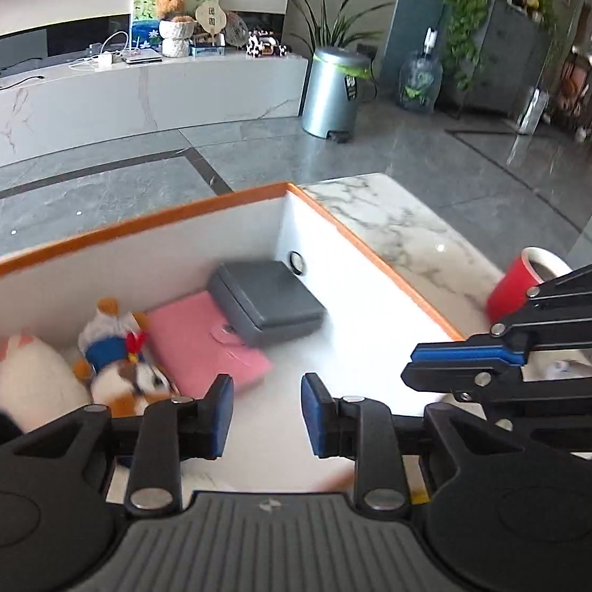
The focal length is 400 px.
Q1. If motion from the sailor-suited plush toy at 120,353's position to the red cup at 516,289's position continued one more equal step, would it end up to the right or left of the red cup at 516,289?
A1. right

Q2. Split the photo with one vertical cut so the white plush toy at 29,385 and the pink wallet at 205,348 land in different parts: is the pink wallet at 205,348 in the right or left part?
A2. right

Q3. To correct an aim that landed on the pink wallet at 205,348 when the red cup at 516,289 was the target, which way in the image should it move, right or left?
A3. right

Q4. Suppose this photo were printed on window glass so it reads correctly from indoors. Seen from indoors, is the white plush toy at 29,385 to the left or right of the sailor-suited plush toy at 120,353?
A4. left

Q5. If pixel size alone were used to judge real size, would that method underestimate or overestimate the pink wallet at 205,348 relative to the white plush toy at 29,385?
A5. underestimate

